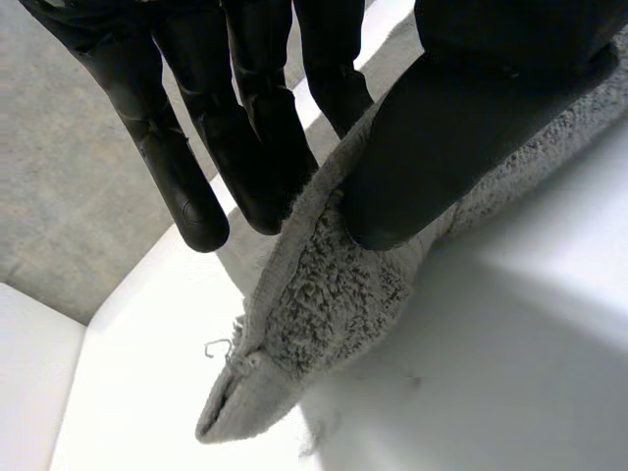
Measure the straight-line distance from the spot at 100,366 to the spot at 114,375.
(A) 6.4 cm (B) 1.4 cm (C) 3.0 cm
A
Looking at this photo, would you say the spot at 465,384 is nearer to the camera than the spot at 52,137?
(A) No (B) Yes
B
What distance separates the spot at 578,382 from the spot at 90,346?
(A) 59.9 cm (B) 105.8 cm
A
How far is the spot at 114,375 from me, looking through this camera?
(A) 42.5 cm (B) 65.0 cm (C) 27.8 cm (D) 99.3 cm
A
